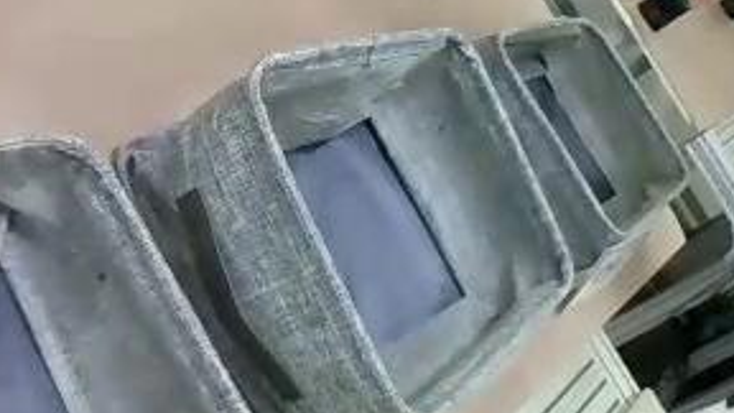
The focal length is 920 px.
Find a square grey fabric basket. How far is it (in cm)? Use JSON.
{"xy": [352, 217], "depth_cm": 66.6}
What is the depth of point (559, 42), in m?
1.003
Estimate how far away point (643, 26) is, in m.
1.968
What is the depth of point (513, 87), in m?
0.793
